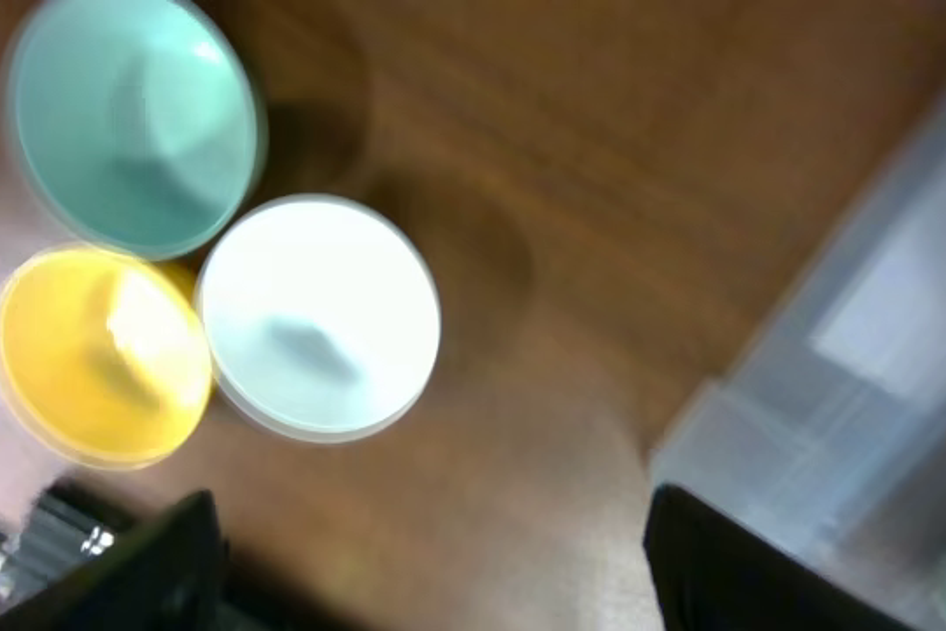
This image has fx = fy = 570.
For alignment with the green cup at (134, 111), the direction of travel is left.
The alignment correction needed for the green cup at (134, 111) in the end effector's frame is 16.4 cm left and 3.8 cm up.
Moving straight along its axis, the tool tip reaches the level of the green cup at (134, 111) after 24.7 cm.
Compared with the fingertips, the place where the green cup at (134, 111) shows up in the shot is higher.
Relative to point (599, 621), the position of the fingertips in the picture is higher.
